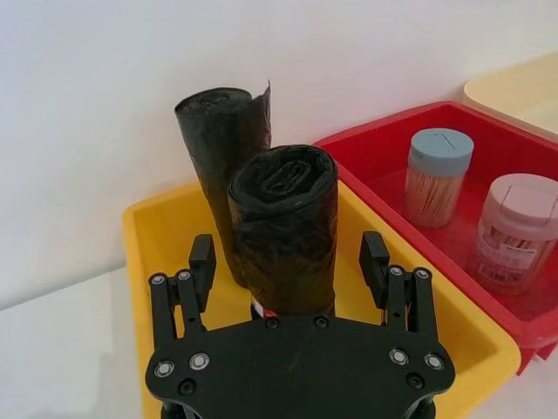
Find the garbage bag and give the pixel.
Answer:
(284, 226)

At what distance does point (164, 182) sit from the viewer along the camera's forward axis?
317 mm

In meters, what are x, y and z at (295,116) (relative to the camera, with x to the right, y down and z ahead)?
(0.014, -0.087, 0.341)

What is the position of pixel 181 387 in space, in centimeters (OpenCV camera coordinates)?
(-3.0, 5.5, 10.2)

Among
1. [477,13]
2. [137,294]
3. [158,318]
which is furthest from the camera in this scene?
[477,13]

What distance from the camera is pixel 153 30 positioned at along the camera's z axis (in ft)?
0.825

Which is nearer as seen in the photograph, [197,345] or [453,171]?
[197,345]

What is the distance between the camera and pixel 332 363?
0.347 ft

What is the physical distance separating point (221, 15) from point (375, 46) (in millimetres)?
154

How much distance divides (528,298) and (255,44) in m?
0.296

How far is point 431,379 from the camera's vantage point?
0.101 m

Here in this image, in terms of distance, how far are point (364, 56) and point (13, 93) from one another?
293 mm

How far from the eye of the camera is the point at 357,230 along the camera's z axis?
0.268 meters

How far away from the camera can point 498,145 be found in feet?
1.072

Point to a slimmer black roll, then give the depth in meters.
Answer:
[217,140], 0.208 meters

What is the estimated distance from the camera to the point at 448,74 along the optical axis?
15.18 inches

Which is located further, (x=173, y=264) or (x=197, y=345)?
(x=173, y=264)

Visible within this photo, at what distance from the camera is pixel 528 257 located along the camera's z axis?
9.20 inches

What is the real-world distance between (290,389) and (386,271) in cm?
7.3
